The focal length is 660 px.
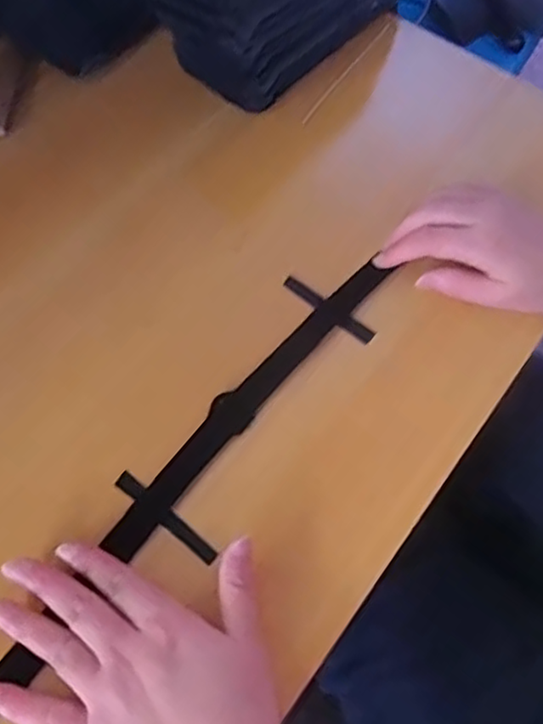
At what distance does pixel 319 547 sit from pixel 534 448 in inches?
6.76

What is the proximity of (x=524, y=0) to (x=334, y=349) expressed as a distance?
557mm

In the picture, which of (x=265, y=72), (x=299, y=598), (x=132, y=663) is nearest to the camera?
(x=132, y=663)

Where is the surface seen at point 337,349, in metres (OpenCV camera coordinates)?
(0.043, -0.008, 0.423)

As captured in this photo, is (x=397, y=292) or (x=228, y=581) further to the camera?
(x=397, y=292)

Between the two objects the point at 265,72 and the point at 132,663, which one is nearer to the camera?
the point at 132,663

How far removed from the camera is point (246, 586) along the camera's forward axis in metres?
0.35

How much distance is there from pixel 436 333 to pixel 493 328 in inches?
1.52

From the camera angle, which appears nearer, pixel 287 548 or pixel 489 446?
pixel 287 548

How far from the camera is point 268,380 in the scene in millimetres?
415

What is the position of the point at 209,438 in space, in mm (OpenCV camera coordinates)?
(-36, 45, 399)

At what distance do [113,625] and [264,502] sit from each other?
9.6 centimetres

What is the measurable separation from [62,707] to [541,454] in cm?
31.5

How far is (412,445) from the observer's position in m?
0.40

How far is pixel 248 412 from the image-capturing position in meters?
0.41

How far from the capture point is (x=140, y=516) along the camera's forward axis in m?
0.39

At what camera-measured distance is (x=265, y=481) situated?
385 millimetres

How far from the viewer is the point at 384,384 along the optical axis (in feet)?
1.36

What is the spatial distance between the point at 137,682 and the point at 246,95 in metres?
0.40

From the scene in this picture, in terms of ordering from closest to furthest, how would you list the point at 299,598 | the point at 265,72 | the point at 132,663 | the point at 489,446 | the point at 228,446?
the point at 132,663 < the point at 299,598 < the point at 228,446 < the point at 489,446 < the point at 265,72

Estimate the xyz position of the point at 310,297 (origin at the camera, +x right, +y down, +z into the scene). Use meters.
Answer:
(0.027, -0.044, 0.440)

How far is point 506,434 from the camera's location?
0.44m

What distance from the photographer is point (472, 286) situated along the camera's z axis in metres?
0.42
